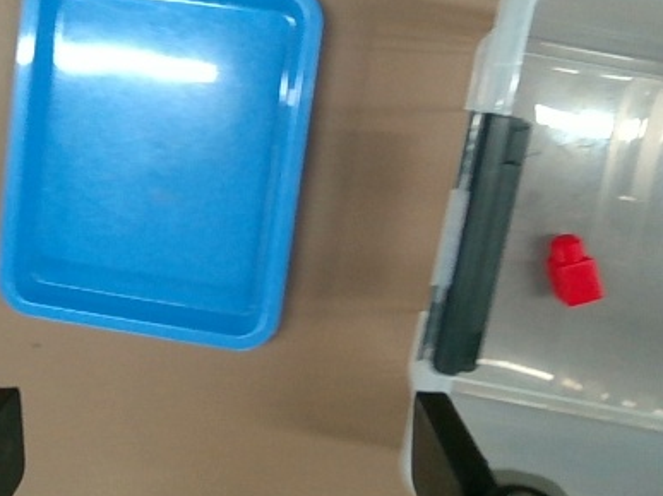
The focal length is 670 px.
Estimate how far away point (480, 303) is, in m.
0.445
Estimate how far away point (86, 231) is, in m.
0.632
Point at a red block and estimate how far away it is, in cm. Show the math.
Location: (574, 276)
Endpoints: (562, 235), (582, 304)
Apparent size = sqrt((582 - 562)^2 + (304 - 235)^2) = 72 px
Actual size ≈ 6.2 cm
Distance from the camera = focal length * actual size / apparent size = 670 * 6.2 / 72 = 57.7 cm
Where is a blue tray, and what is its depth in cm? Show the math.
Location: (163, 82)
Endpoints: (11, 131), (299, 169)
Apparent size = sqrt((299 - 11)^2 + (169 - 131)^2) = 290 px
Actual size ≈ 26.3 cm
Distance from the camera = focal length * actual size / apparent size = 670 * 26.3 / 290 = 60.8 cm
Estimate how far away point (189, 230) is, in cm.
62.7
